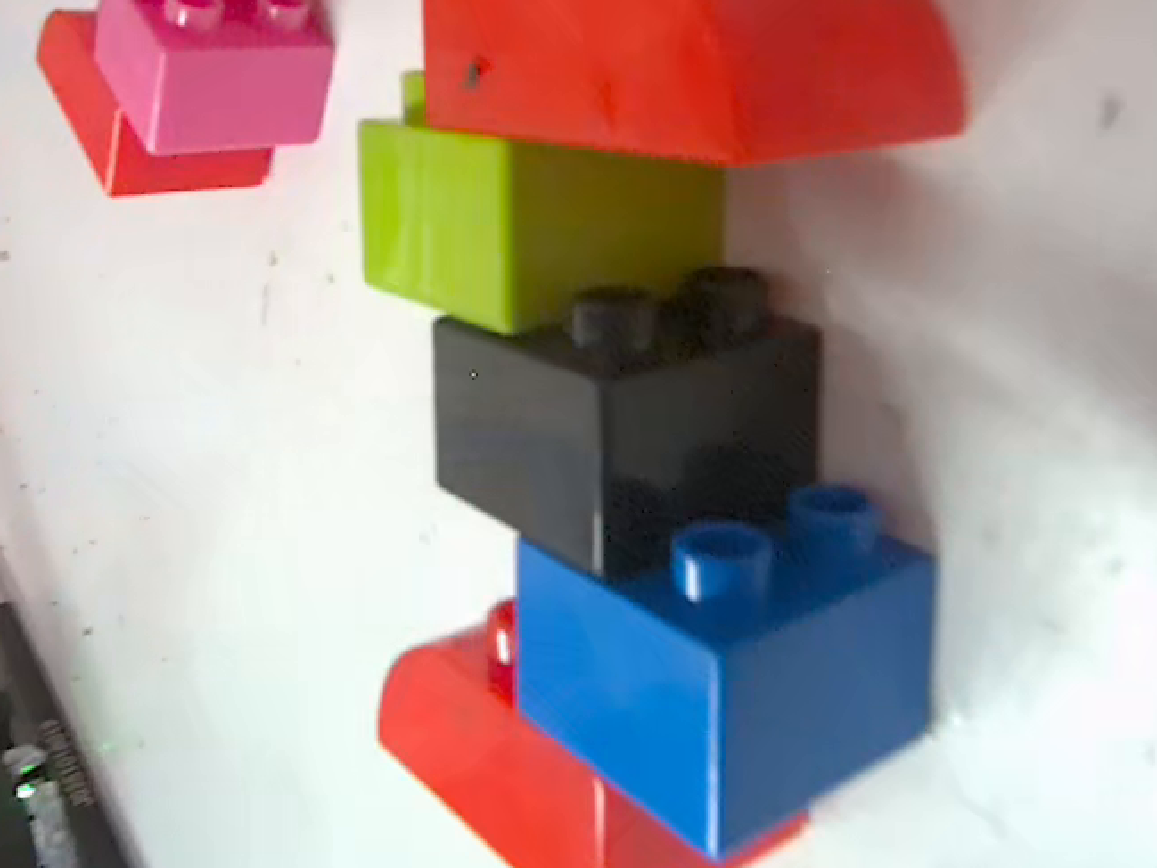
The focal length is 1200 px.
**Longest visible extent of the blue brick seen at (728, 679)?**
4.4 cm

